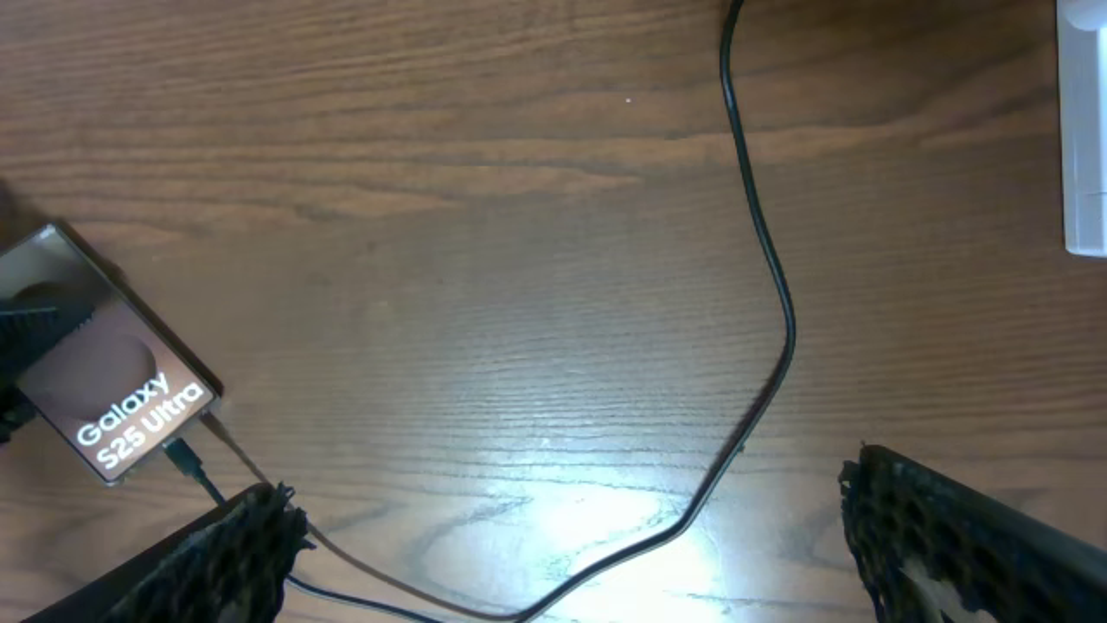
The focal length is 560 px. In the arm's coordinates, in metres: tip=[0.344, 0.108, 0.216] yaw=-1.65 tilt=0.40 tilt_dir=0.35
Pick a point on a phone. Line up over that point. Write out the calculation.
Phone: at (116, 388)
Going straight down, the gripper lands at: (619, 345)
Error right in the picture ≈ -0.326 m
Error up in the picture ≈ -0.038 m
Picture right, in the arm's axes = (cos(yaw), sin(yaw)) = (cos(-1.65), sin(-1.65)) = (-0.079, -0.997)
Picture up, in the arm's axes = (-sin(yaw), cos(yaw)) = (0.997, -0.079)
Move = error right × picture right + error up × picture up = -0.326 × (-0.079, -0.997) + (-0.038) × (0.997, -0.079) = (-0.012, 0.328) m
Goal = tip + move = (0.344, 0.108) + (-0.012, 0.328) = (0.332, 0.436) m
Length of the move = √((-0.012)² + 0.328²) = 0.328 m
Lined up before moving (within 0.02 m)? 0.328 ≥ 0.02, so no
